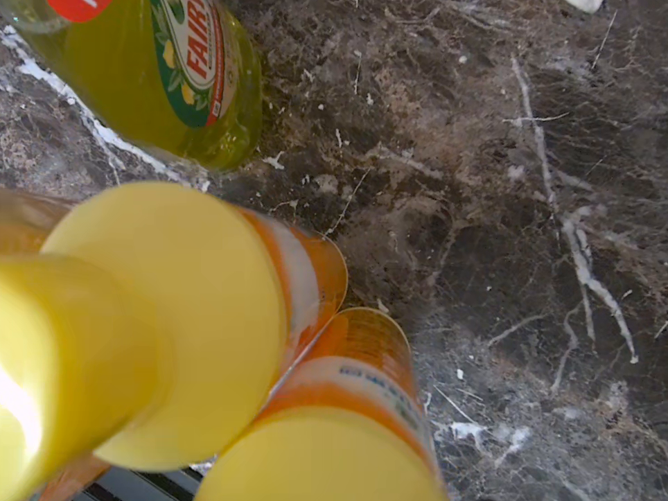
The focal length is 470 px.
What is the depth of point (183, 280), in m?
0.079
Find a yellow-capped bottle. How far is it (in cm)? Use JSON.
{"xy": [114, 345], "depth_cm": 5.9}
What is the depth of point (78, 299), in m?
0.056
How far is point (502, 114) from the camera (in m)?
0.267
